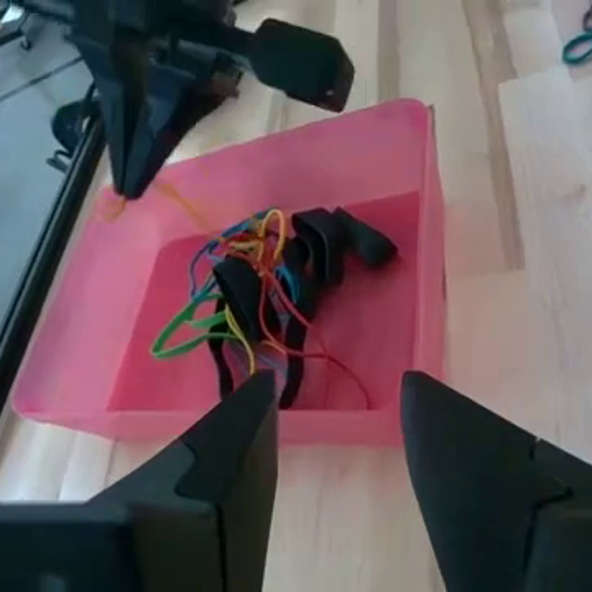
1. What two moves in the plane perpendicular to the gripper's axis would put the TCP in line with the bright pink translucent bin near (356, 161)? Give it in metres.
right 0.029 and up 0.023
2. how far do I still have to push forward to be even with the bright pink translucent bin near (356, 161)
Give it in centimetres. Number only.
25.2
